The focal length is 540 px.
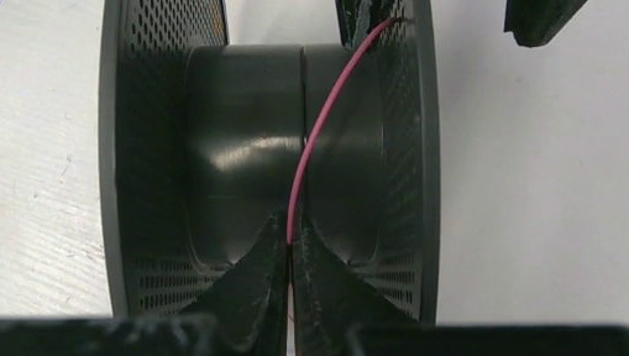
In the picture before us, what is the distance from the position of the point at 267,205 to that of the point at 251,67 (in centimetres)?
4.2

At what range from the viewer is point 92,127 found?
0.988ft

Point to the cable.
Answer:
[314,131]

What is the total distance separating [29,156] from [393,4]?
0.837 feet

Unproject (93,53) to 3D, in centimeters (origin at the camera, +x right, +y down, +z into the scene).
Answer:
(-13.0, -7.3, 30.6)

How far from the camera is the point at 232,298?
0.285ft

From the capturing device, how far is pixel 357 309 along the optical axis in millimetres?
84

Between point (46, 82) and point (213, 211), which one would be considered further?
point (46, 82)

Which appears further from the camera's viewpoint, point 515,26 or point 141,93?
point 515,26

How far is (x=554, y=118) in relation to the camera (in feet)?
1.006

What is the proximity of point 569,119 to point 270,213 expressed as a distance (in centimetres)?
22.9

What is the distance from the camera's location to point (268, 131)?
0.484 feet

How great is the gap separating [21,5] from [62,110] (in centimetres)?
7.1

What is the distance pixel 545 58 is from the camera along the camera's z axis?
31.0cm

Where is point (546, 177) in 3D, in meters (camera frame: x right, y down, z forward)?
(0.130, -0.001, 0.303)

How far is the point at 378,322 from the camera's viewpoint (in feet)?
0.257

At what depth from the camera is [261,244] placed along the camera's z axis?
11.6 cm

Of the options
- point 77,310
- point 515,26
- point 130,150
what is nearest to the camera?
point 130,150
